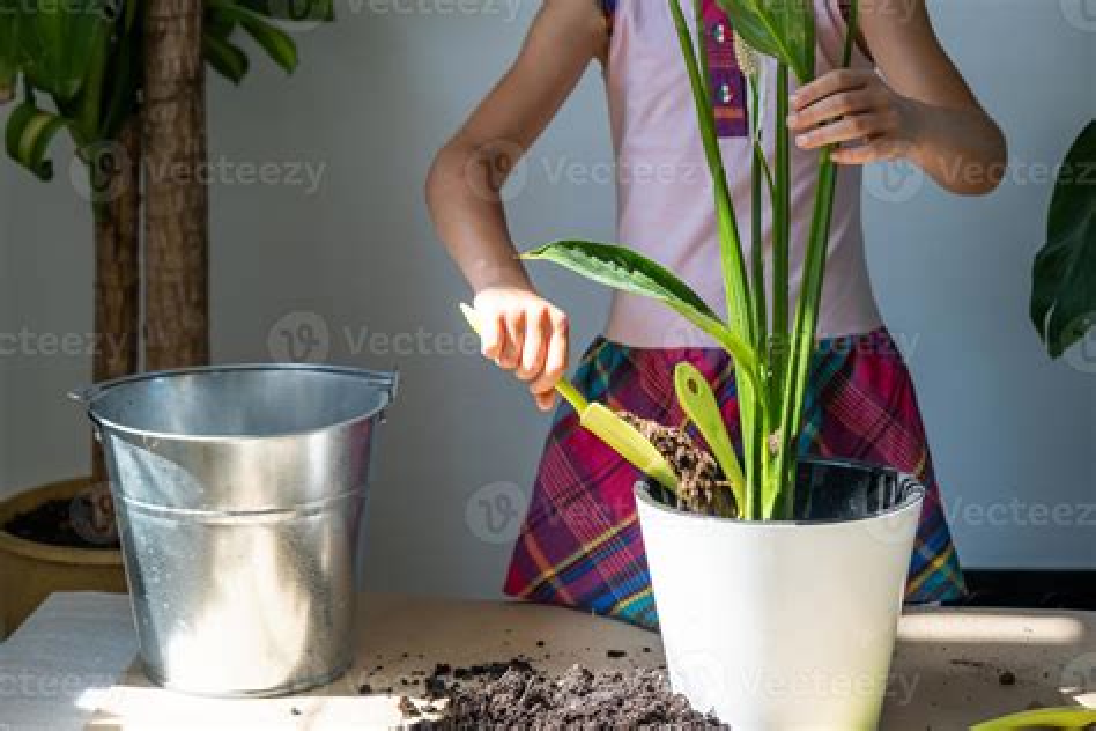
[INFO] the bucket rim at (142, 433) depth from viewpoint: 205.8 cm.
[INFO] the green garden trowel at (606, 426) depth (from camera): 199.8 cm.
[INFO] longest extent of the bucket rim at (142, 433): 28.5 cm.
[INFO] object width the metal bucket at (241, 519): 27.4 cm.
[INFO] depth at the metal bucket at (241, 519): 208.3 cm.
